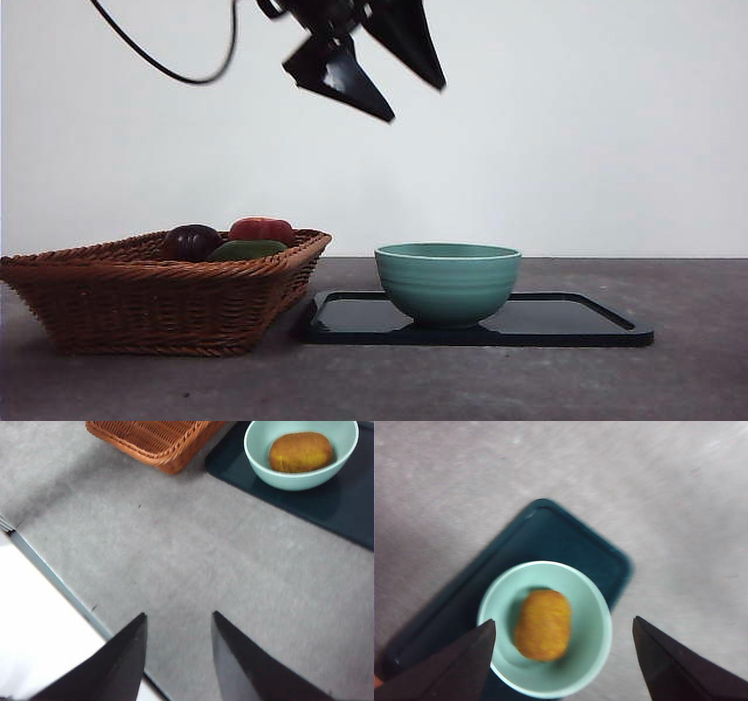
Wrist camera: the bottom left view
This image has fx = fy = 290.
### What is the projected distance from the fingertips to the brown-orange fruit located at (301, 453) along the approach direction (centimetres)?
approx. 24.6 centimetres

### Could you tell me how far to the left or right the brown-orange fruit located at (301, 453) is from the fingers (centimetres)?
right 13.9 centimetres

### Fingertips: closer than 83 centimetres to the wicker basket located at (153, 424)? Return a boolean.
true

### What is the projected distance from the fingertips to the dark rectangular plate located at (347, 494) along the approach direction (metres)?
approx. 0.239 metres

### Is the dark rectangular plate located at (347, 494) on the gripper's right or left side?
right

